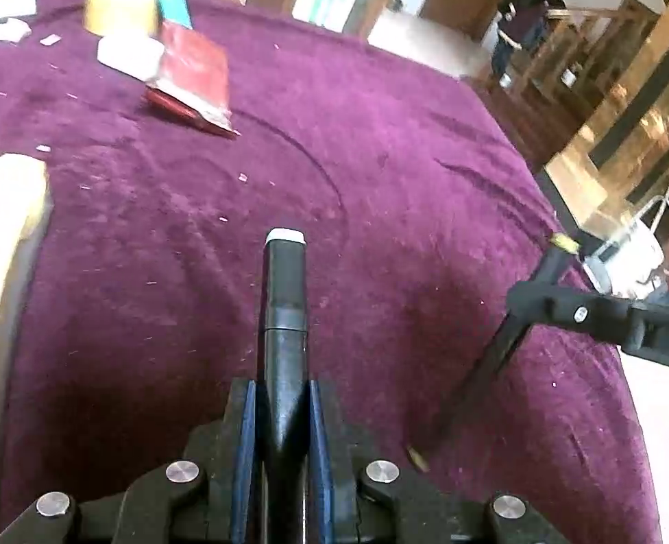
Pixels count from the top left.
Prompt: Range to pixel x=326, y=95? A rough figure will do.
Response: 45 cm.

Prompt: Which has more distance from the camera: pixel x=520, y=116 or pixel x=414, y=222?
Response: Pixel x=520, y=116.

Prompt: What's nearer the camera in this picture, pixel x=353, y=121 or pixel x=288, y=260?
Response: Pixel x=288, y=260.

